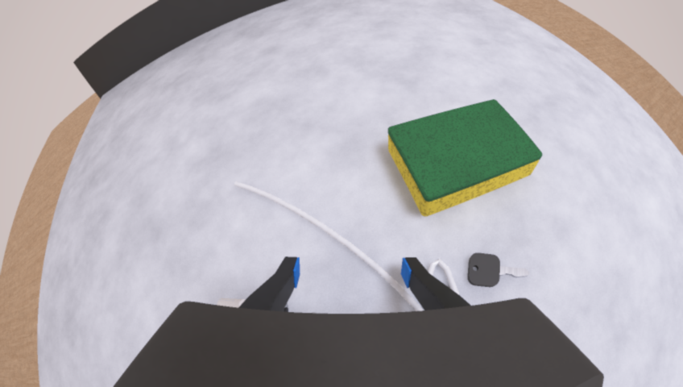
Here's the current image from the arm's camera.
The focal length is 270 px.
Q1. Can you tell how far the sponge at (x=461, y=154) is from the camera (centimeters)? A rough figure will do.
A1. about 19 centimeters

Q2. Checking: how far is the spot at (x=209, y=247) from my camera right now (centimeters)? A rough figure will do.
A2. about 21 centimeters

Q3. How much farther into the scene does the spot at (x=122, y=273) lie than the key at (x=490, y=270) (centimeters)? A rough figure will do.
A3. about 4 centimeters

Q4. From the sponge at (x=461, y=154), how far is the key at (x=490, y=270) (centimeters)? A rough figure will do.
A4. about 9 centimeters

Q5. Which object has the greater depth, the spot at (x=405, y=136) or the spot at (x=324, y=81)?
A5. the spot at (x=324, y=81)

